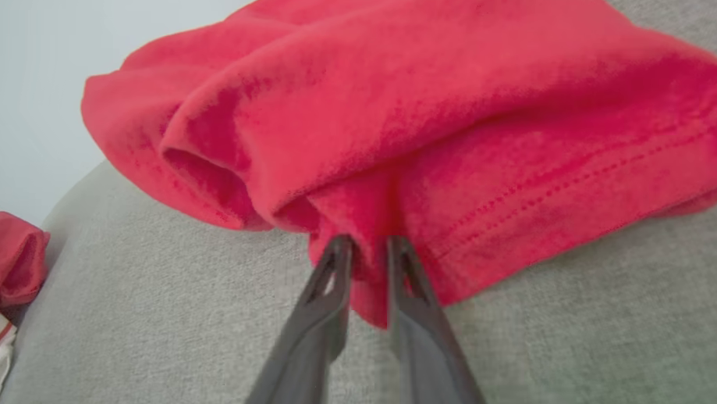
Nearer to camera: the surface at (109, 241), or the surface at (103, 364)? The nearer one is the surface at (103, 364).
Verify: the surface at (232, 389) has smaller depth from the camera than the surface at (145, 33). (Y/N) Y
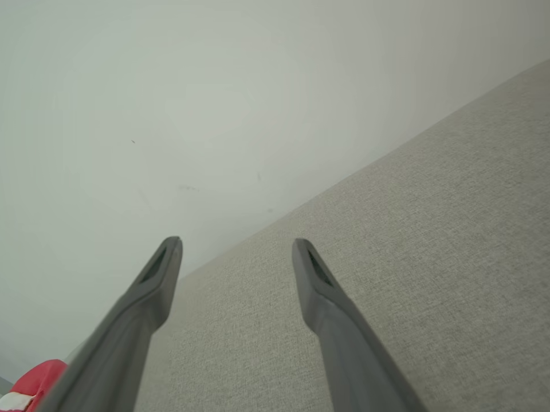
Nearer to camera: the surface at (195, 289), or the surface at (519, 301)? The nearer one is the surface at (519, 301).
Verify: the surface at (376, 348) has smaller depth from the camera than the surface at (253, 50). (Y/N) Y
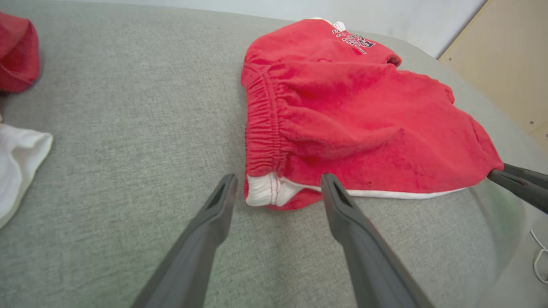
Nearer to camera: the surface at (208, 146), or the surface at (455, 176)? The nearer one is the surface at (208, 146).
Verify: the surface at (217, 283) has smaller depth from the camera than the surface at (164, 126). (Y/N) Y
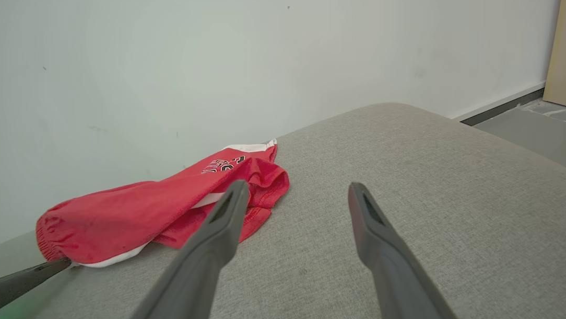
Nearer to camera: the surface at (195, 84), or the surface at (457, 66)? The nearer one is the surface at (195, 84).
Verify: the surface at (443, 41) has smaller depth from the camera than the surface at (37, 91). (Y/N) N
